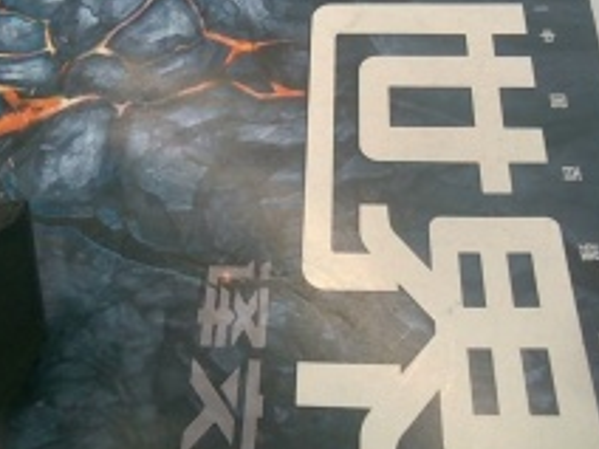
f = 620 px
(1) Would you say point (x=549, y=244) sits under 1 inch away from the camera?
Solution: nope
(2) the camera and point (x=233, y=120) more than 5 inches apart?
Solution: nope
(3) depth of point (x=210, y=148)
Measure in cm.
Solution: That's 9.5 centimetres.
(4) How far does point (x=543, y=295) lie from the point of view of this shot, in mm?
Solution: 85 millimetres, roughly.
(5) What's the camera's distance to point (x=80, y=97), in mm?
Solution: Somewhere near 99 millimetres.
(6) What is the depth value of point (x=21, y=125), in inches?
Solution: Somewhere near 3.8 inches.
